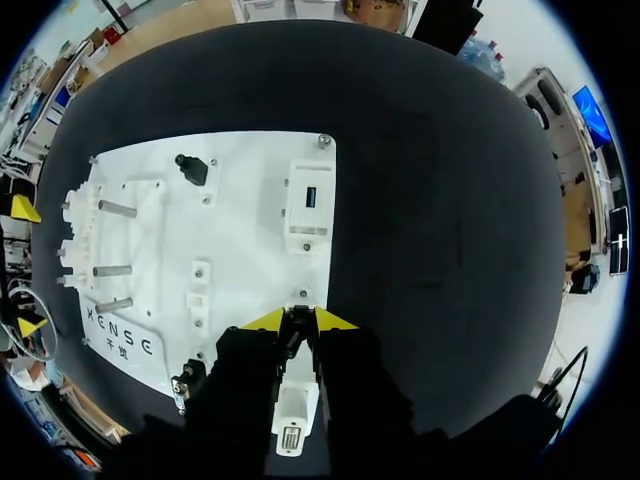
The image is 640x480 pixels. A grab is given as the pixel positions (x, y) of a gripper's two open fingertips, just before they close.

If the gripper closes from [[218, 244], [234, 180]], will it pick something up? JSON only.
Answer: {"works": false, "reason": "misses"}

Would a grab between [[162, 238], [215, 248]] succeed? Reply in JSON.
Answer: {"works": false, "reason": "misses"}

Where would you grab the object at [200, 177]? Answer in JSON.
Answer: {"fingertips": [[201, 207], [203, 148]]}

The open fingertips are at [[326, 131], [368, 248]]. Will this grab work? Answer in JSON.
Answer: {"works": false, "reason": "slips"}

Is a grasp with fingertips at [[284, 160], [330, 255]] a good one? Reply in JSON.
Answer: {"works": true}

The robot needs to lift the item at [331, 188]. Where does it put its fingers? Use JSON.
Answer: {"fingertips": [[272, 200], [348, 207]]}

